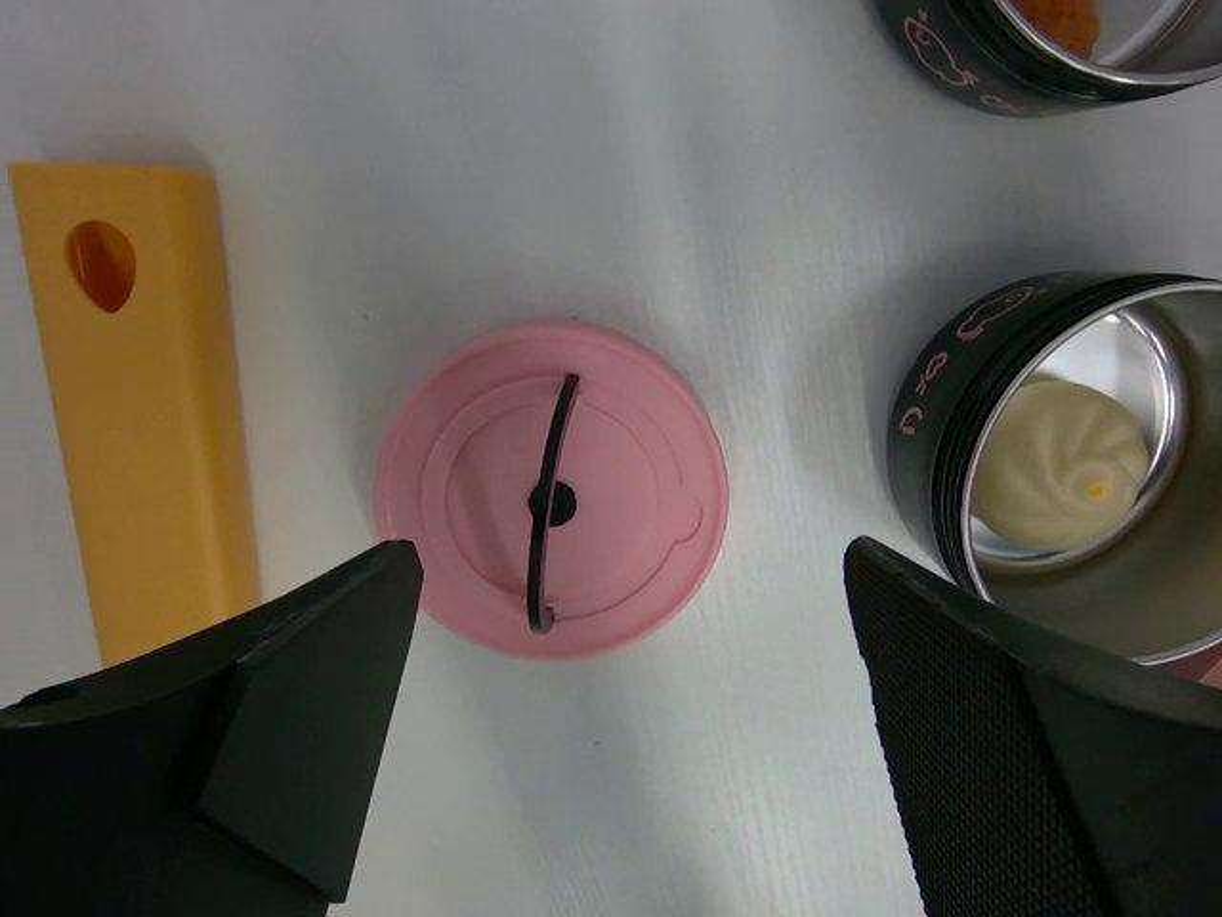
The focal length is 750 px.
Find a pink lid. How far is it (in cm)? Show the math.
Location: (631, 430)
Endpoints: (470, 347), (637, 638)
Span in the image = sqrt((637 - 470)^2 + (638 - 347)^2) = 336 px
Actual span ≈ 12.0 cm
Depth = focal length * actual span / span in the image = 750 * 12.0 / 336 = 26.8 cm
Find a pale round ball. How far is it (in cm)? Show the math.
Location: (1062, 474)
Endpoints: (1022, 549), (1100, 392)
Span in the image = sqrt((1100 - 1022)^2 + (549 - 392)^2) = 175 px
Actual span ≈ 5.8 cm
Depth = focal length * actual span / span in the image = 750 * 5.8 / 175 = 24.9 cm
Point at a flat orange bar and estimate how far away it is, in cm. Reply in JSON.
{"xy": [134, 402], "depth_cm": 23.4}
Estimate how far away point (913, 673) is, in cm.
11.3
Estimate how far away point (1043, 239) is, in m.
0.26
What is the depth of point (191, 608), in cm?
25.5
